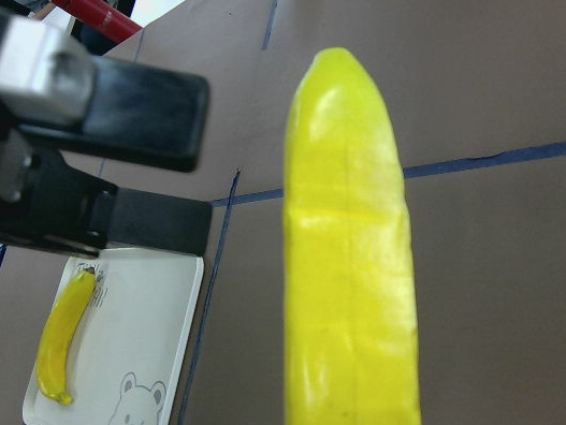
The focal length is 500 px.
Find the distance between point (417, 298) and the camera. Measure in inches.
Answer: 14.4
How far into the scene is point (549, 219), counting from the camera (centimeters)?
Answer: 31.6
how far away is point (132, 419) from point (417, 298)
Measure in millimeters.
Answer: 380
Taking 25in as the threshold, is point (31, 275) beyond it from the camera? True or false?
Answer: true
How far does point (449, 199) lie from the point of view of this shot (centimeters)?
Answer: 37.3
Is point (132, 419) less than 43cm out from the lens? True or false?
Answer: false
